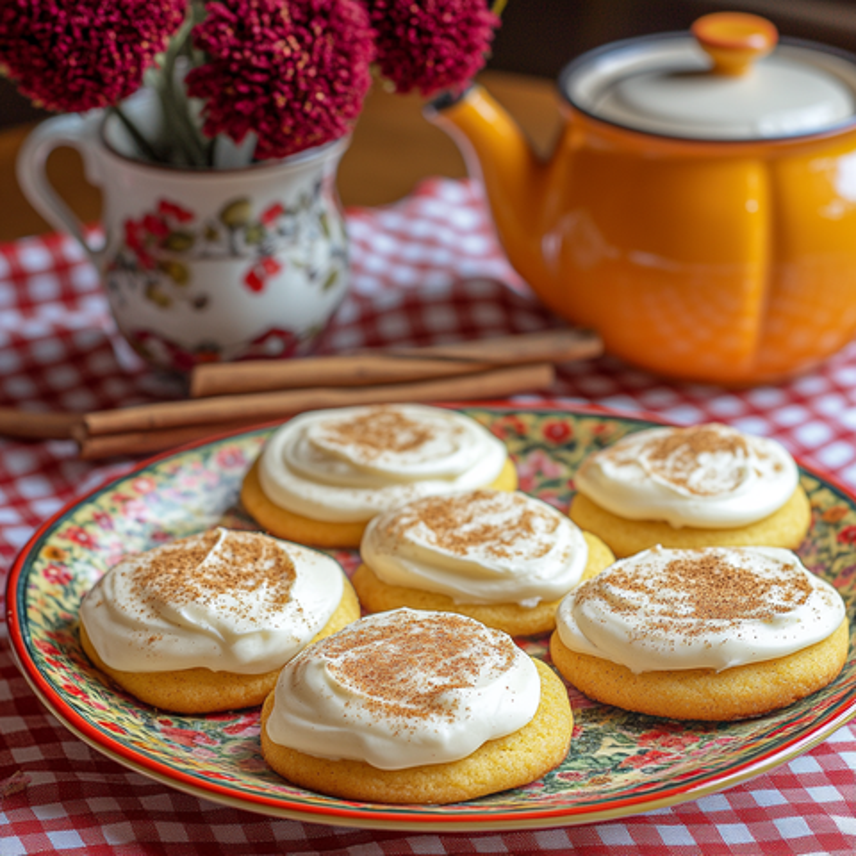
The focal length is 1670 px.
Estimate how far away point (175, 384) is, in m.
0.57
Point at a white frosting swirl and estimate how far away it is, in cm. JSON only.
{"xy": [699, 609], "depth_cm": 40.3}
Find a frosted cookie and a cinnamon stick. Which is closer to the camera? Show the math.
Frosted cookie: at (416, 714), depth: about 37.4 cm
Cinnamon stick: at (316, 400), depth: about 53.9 cm
Comparison: 37.4 < 53.9
Closer to the camera: frosted cookie
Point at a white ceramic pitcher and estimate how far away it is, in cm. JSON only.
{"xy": [204, 245], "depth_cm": 52.6}
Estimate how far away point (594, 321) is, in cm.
57.0
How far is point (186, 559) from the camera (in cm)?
42.9
